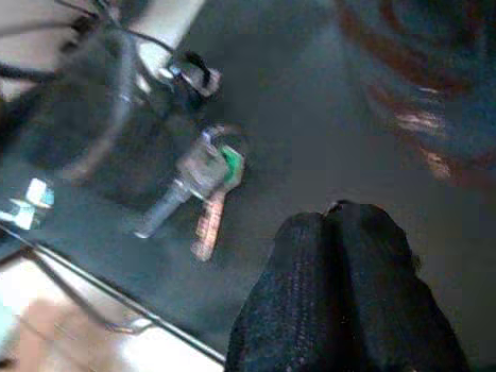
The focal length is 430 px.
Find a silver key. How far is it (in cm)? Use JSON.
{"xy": [210, 221], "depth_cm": 17.8}
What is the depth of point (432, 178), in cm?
14.9
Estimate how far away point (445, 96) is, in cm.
16.2
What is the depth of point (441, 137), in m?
0.155
